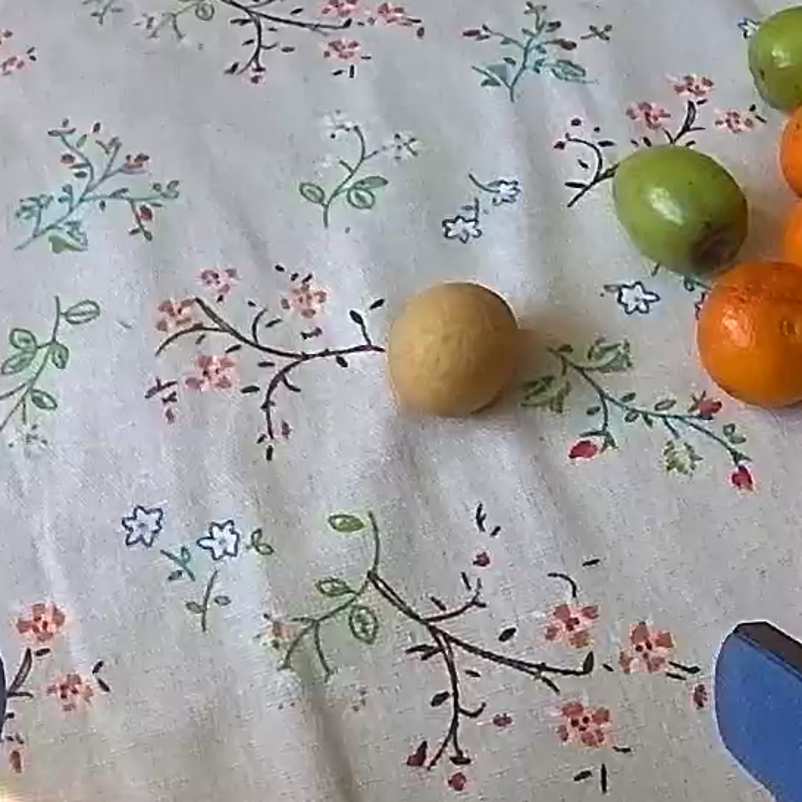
which direction does the floral cloth at pixel (316, 18) need to be dragged to reach the tan round fruit at pixel (454, 342), right or left?

right

Considering only width, is the tan round fruit at pixel (454, 342) too wide to pass between fingers opened to 6 cm?

no

From the floral cloth at pixel (316, 18), which vertical direction in the image leads to the tan round fruit at pixel (454, 342)? Say up or down.

down

